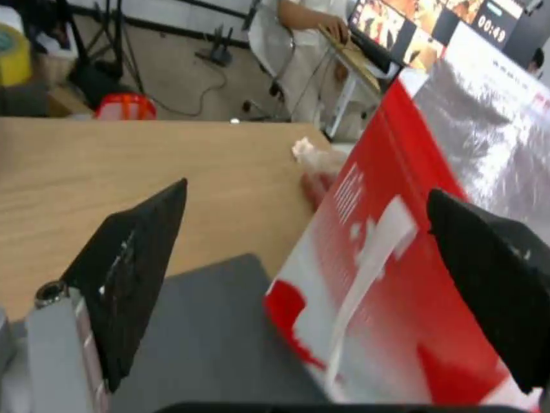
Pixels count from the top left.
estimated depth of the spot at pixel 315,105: 179.0 centimeters.
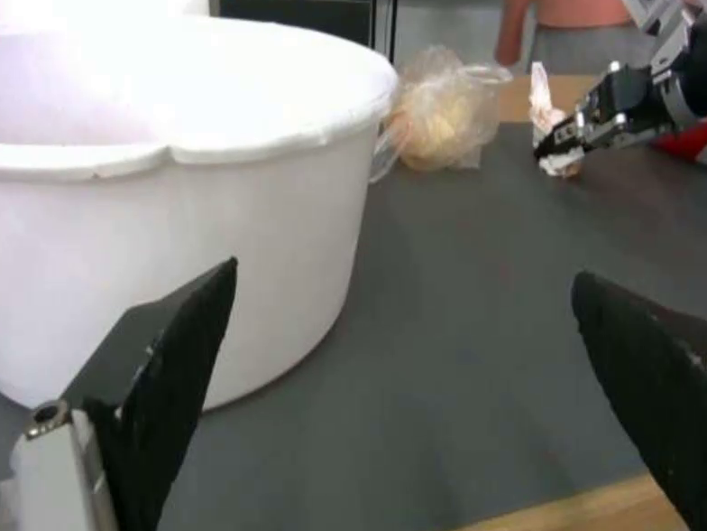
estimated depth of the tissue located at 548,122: 43.9 centimeters.
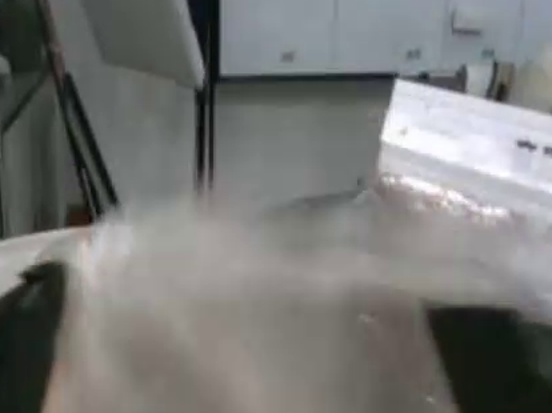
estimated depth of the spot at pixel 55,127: 276.3 centimeters.
